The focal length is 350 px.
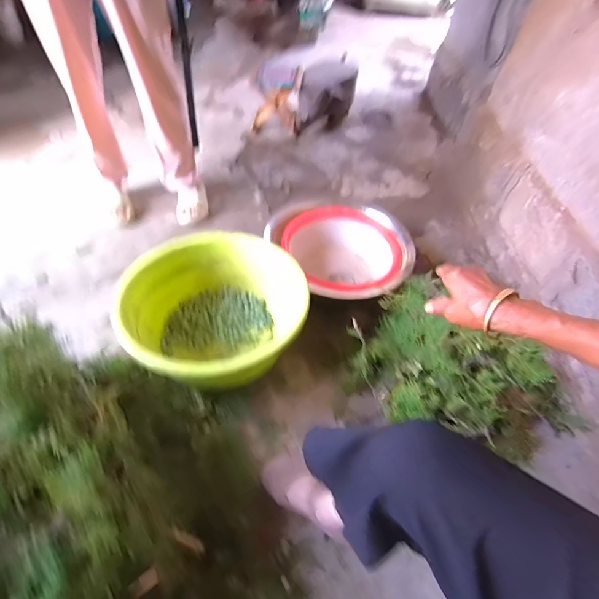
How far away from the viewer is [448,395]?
2.768 ft

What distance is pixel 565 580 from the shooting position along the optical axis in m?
0.335

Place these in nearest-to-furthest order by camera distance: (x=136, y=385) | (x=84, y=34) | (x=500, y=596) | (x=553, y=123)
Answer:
1. (x=500, y=596)
2. (x=136, y=385)
3. (x=84, y=34)
4. (x=553, y=123)

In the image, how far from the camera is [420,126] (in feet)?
5.889

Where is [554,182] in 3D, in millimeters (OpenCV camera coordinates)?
(776, -357, 1093)

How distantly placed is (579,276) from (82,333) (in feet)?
4.396

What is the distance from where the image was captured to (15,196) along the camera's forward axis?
1.367 m

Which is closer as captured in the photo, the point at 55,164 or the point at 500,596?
the point at 500,596

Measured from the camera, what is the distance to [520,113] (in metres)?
1.194

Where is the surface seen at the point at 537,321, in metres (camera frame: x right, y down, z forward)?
(0.245, 0.022, 0.374)

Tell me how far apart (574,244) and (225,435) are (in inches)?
38.53

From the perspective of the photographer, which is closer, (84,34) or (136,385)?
(136,385)

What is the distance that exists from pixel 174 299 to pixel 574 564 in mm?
928

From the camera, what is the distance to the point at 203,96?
2.023 metres

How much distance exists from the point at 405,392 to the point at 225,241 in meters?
0.646

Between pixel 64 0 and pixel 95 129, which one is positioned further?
pixel 95 129

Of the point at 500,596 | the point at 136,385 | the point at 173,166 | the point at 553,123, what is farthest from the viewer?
the point at 173,166

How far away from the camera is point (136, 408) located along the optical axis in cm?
74.9

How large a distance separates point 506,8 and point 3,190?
208.9cm

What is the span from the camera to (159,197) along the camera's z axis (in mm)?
1314

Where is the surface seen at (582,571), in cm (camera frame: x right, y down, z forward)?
(25.5, 24.5, 33.4)

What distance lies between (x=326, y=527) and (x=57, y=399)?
538mm

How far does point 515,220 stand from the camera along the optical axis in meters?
1.217
